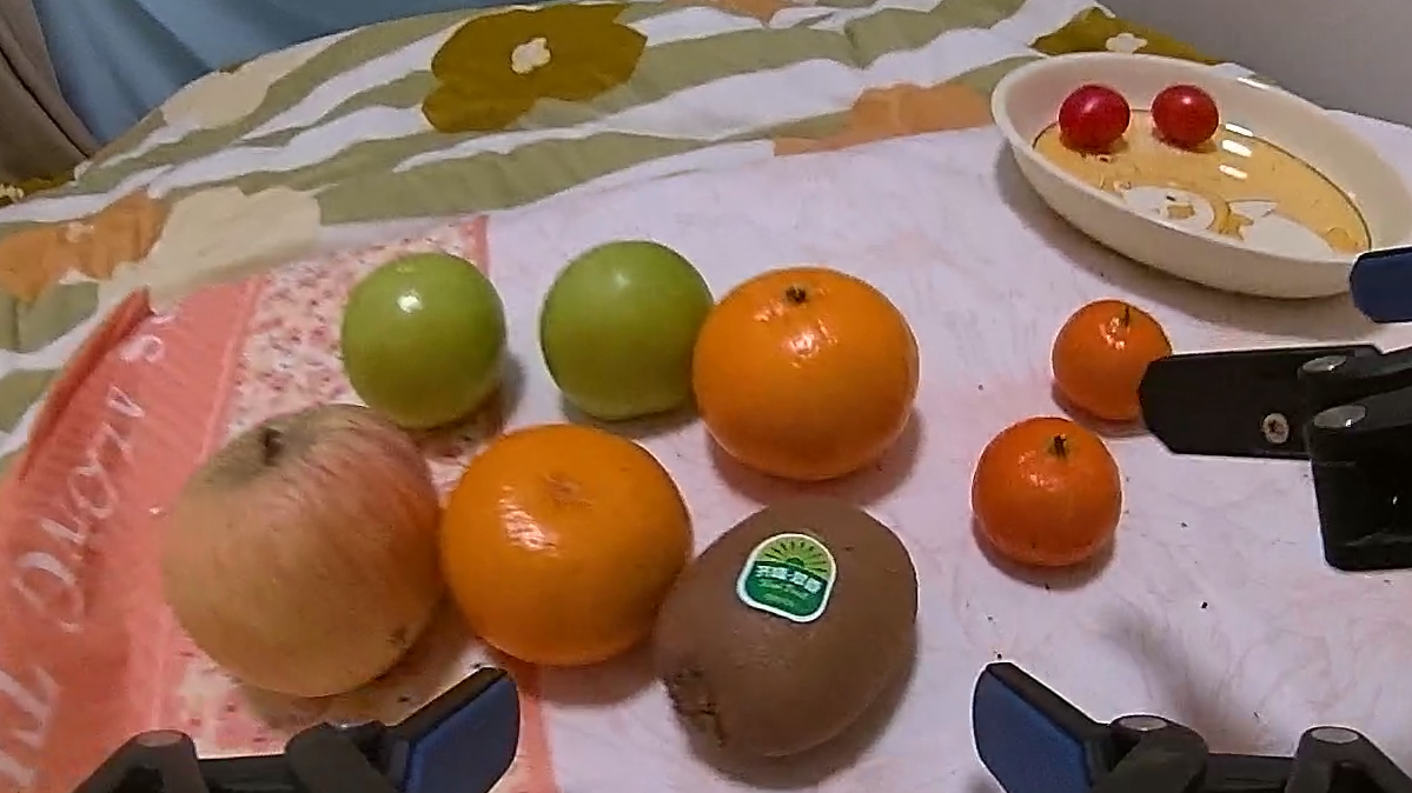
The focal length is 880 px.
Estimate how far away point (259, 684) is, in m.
0.176
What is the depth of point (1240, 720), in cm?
18.0
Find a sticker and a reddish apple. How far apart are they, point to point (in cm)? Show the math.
Sticker: at (788, 579), depth ≈ 17.3 cm
Reddish apple: at (304, 548), depth ≈ 16.8 cm
Offset in the image plane ≈ 10.1 cm
Depth offset = 17.3 - 16.8 = 0.5 cm
Distance = sqrt(offset in the image plane^2 + depth offset^2) = sqrt(10.1^2 + 0.5^2) = 10.1 cm
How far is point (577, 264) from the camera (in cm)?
25.0
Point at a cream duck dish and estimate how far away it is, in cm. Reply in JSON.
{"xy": [1278, 271], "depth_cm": 25.8}
